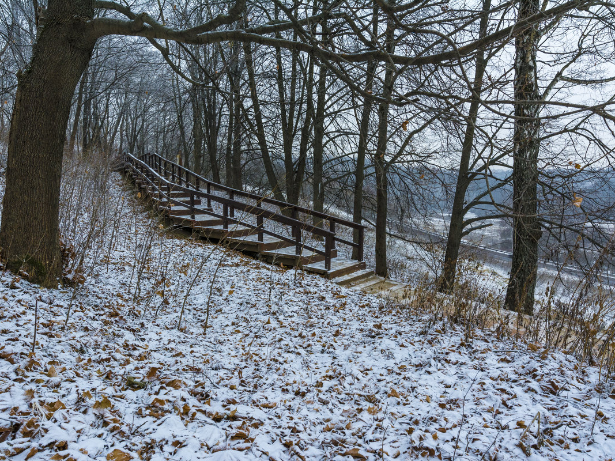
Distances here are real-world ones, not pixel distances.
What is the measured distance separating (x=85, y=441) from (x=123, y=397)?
0.52 metres

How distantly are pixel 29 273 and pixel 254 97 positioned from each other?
8506 mm

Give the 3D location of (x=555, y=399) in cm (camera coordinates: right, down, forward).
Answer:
(203, 138, 306)

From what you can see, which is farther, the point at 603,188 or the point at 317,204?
the point at 317,204

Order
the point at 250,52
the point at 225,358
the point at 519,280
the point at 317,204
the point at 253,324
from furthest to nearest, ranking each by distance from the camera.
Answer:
the point at 317,204
the point at 250,52
the point at 519,280
the point at 253,324
the point at 225,358

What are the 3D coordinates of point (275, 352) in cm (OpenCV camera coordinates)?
(-34, 131, 401)

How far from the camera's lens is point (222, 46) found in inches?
395

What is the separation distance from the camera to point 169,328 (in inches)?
172

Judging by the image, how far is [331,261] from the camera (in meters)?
8.43

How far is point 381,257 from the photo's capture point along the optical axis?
9.93m

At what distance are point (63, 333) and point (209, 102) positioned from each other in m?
13.6

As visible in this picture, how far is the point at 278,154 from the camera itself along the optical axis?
44.9ft

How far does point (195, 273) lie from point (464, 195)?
7020mm

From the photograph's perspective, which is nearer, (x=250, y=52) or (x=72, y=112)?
(x=250, y=52)

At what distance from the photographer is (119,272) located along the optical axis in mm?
5776

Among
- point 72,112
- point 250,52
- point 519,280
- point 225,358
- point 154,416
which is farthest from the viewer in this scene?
point 72,112

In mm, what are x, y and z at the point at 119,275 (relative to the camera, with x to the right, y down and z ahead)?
(-2832, 683, 5639)

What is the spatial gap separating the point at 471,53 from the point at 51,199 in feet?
15.4

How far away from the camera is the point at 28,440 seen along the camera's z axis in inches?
80.1

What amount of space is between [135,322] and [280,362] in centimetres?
179

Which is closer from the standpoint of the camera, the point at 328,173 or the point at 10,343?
the point at 10,343

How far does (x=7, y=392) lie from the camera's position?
2.35m

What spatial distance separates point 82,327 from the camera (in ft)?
12.0
